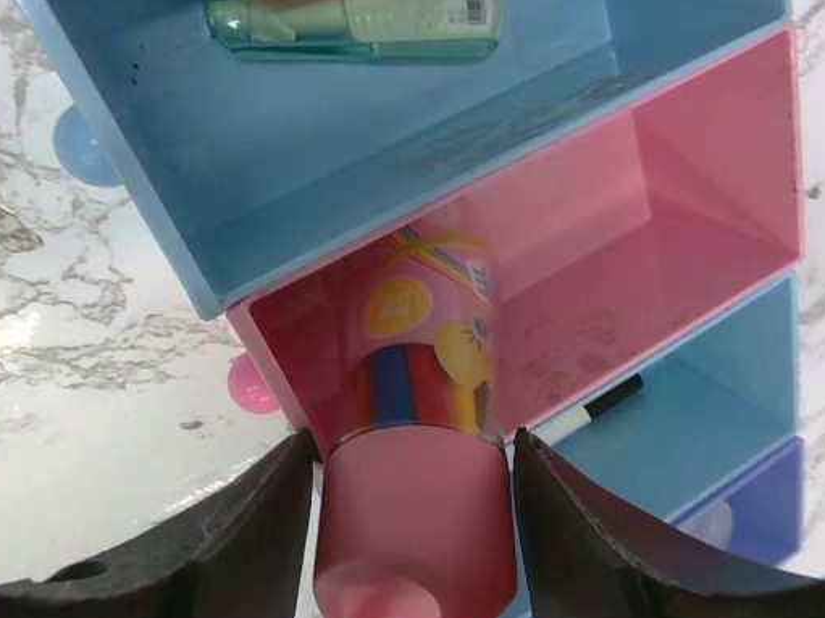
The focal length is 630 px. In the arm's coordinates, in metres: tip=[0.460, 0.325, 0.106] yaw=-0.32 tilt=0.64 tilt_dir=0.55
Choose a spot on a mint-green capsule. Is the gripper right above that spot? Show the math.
Mint-green capsule: pixel (373, 16)
Spot straight below the gripper: (410, 447)
Offset right in the image: about 0.021 m, after correcting for the viewing angle (in raw pixels, the point is left of the landing spot)
Offset up in the image: about 0.098 m
Image right, in the arm's axes = (cos(yaw), sin(yaw)) = (cos(-0.32), sin(-0.32)) = (0.949, -0.315)
Image up, in the arm's axes = (-sin(yaw), cos(yaw)) = (0.315, 0.949)
Move = offset right * image right + offset up * image up = 0.021 * (0.949, -0.315) + 0.098 * (0.315, 0.949) = (0.051, 0.086) m
New position = tip + move = (0.460, 0.325) + (0.051, 0.086) = (0.511, 0.411) m
Length of the move = sqrt(0.051^2 + 0.086^2) = 0.100 m
Lined up (within 0.02 m)? 0.100 >= 0.02, so no
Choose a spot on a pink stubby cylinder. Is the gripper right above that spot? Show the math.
Pink stubby cylinder: pixel (422, 528)
Spot straight below the gripper: (410, 447)
Offset right in the image: about -0.011 m
Offset up in the image: about 0.002 m
Image right, in the arm's axes = (cos(yaw), sin(yaw)) = (cos(-0.32), sin(-0.32)) = (0.949, -0.315)
Image up, in the arm's axes = (-sin(yaw), cos(yaw)) = (0.315, 0.949)
Move = offset right * image right + offset up * image up = -0.011 * (0.949, -0.315) + 0.002 * (0.315, 0.949) = (-0.010, 0.005) m
New position = tip + move = (0.460, 0.325) + (-0.010, 0.005) = (0.450, 0.330) m
Length of the move = sqrt((-0.010)^2 + 0.005^2) = 0.011 m
Lined up (within 0.02 m)? 0.011 < 0.02, so yes
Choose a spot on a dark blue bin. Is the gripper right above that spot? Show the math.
Dark blue bin: pixel (769, 510)
Spot straight below the gripper: (410, 447)
Offset right in the image: about 0.191 m
Offset up in the image: about -0.097 m
Image right, in the arm's axes = (cos(yaw), sin(yaw)) = (cos(-0.32), sin(-0.32)) = (0.949, -0.315)
Image up, in the arm's axes = (-sin(yaw), cos(yaw)) = (0.315, 0.949)
Move = offset right * image right + offset up * image up = 0.191 * (0.949, -0.315) + (-0.097) * (0.315, 0.949) = (0.151, -0.152) m
New position = tip + move = (0.460, 0.325) + (0.151, -0.152) = (0.611, 0.173) m
Length of the move = sqrt(0.151^2 + (-0.152)^2) = 0.214 m
Lined up (within 0.02 m)? 0.214 >= 0.02, so no
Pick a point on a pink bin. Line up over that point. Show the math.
Pink bin: pixel (665, 213)
Spot straight below the gripper: (410, 447)
Offset right in the image: about 0.150 m
Offset up in the image: about 0.033 m
Image right, in the arm's axes = (cos(yaw), sin(yaw)) = (cos(-0.32), sin(-0.32)) = (0.949, -0.315)
Image up, in the arm's axes = (-sin(yaw), cos(yaw)) = (0.315, 0.949)
Move = offset right * image right + offset up * image up = 0.150 * (0.949, -0.315) + 0.033 * (0.315, 0.949) = (0.153, -0.016) m
New position = tip + move = (0.460, 0.325) + (0.153, -0.016) = (0.613, 0.309) m
Length of the move = sqrt(0.153^2 + (-0.016)^2) = 0.154 m
Lined up before the move (within 0.02 m)? 0.154 >= 0.02, so no
